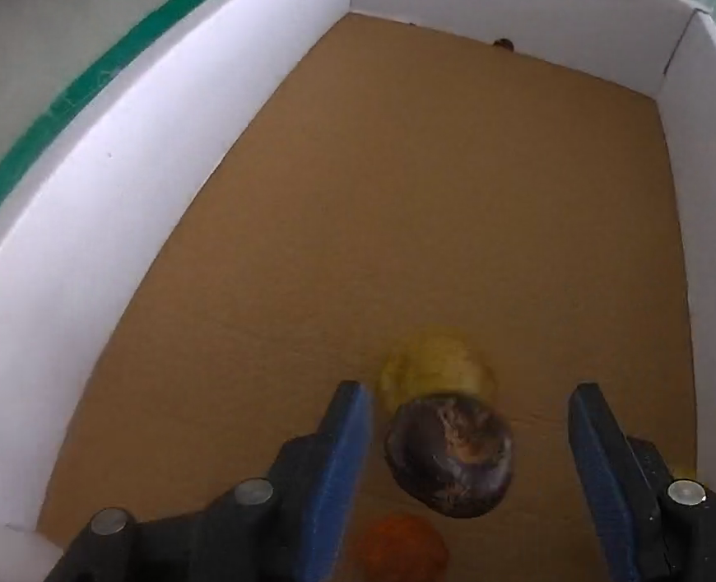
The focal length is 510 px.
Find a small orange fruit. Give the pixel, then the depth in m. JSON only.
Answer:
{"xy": [404, 551], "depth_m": 0.168}

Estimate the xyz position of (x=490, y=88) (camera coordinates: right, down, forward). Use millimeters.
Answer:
(94, -151, 347)

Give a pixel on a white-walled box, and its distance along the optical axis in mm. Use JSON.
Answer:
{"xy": [61, 180], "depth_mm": 164}

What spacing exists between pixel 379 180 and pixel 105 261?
0.159 metres

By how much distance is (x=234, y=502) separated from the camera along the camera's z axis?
79 mm

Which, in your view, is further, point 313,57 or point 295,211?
point 313,57

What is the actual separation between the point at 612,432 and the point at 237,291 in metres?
0.193

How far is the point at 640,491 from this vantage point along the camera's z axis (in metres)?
0.071

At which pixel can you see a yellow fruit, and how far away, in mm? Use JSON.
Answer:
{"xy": [437, 370], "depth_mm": 182}

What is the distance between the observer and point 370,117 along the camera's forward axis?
1.048 ft

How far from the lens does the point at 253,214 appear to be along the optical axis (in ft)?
0.890

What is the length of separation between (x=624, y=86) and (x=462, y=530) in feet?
1.240

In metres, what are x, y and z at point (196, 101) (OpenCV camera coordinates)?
(-0.087, -0.094, 0.240)

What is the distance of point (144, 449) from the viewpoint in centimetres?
20.1

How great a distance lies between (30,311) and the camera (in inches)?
6.49

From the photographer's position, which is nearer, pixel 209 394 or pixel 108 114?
pixel 108 114

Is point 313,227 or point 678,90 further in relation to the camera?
point 678,90

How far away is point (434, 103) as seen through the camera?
33.2cm

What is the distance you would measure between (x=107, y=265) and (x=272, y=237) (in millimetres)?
89

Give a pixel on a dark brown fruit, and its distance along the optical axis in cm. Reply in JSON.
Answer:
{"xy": [449, 453], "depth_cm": 10.7}

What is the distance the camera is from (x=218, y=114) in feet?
0.881
